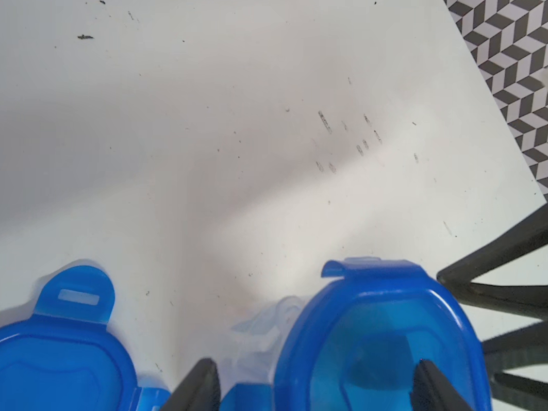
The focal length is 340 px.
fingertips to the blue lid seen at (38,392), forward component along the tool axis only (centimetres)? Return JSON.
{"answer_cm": 4.0}

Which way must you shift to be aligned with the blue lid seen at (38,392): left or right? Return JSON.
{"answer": "left"}

